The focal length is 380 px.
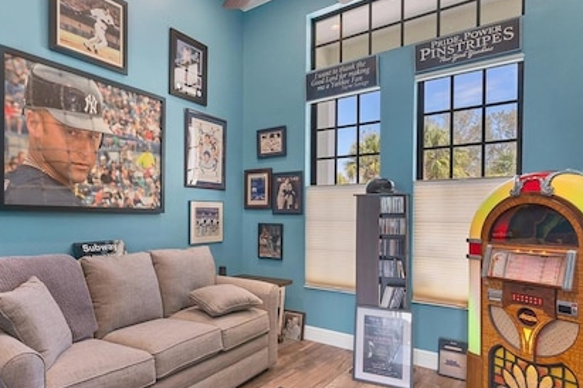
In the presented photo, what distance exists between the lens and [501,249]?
2482 millimetres

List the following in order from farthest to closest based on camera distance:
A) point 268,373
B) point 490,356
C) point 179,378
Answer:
point 268,373, point 490,356, point 179,378

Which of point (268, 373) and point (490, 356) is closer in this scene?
point (490, 356)

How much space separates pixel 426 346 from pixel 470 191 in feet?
4.41

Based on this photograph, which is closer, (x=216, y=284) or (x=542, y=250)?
(x=542, y=250)

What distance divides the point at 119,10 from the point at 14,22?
2.95 ft

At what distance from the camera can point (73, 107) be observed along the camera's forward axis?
8.58 feet

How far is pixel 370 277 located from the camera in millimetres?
3168

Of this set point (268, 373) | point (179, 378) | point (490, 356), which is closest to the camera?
point (179, 378)

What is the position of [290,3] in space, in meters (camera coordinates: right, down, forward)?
(-0.06, -2.01, 4.21)

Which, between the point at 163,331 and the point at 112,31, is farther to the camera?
the point at 112,31

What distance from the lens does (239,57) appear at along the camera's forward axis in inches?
177

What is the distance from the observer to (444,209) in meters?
3.39

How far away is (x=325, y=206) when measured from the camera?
3945 mm

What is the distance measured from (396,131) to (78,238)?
2.83 m

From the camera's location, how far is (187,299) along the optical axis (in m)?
2.90

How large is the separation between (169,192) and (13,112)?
149 centimetres

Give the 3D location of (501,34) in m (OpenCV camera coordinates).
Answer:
(1.53, -1.18, 3.24)

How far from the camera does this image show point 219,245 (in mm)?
4064

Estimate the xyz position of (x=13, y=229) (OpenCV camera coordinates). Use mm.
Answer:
(-1858, 234, 2242)

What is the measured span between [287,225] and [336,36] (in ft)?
6.50

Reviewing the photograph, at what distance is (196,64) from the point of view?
384 centimetres

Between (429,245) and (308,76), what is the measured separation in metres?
2.02
